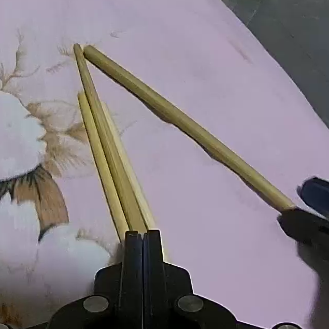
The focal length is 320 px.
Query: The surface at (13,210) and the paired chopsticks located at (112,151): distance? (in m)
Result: approximately 0.06 m
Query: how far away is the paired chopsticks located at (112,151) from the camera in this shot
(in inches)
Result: approximately 6 in
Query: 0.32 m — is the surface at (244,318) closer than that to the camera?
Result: yes
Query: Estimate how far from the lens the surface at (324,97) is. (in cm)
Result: approximately 76 cm
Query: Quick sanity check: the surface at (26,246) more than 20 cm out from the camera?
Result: no
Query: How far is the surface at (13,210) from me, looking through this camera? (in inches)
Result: approximately 5 in
